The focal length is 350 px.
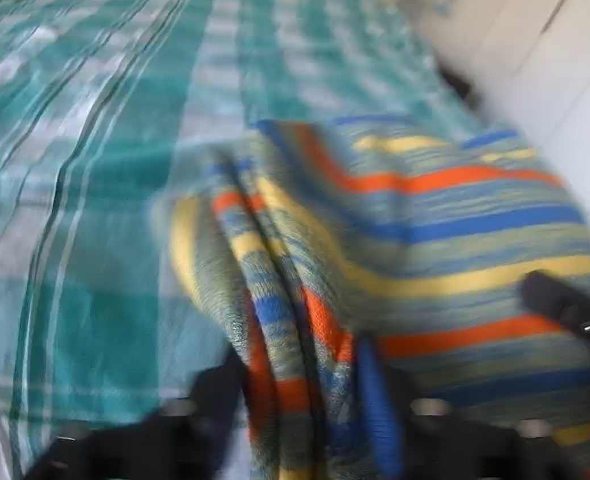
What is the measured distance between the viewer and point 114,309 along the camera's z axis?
0.663 ft

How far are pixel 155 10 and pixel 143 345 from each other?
779 millimetres

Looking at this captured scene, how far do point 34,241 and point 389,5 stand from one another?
1.554 m

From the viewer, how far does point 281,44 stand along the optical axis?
0.685 metres

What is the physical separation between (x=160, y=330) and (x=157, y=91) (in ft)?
1.030

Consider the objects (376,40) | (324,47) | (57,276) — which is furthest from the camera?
(376,40)

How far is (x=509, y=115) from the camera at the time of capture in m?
1.384

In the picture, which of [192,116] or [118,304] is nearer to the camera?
[118,304]

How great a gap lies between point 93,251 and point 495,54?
6.515 ft

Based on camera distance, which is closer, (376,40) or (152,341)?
(152,341)

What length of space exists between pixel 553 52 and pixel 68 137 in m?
1.772

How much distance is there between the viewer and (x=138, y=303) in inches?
8.36

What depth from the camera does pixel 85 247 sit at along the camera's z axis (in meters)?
0.221

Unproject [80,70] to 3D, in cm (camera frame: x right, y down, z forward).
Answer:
(-29.2, -23.2, 37.2)

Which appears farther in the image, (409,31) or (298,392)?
(409,31)

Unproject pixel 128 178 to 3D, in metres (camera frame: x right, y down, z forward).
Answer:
(-0.141, -0.053, 0.272)

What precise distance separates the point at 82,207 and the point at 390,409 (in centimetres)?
26.2

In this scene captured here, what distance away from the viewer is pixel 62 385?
6.26 inches

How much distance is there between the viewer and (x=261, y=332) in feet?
0.305

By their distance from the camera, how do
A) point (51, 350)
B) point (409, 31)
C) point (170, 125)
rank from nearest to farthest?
point (51, 350) → point (170, 125) → point (409, 31)

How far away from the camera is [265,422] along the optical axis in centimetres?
8.7

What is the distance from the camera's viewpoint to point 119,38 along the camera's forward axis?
1.579 feet

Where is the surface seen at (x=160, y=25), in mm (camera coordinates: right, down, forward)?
(-274, -439, 584)
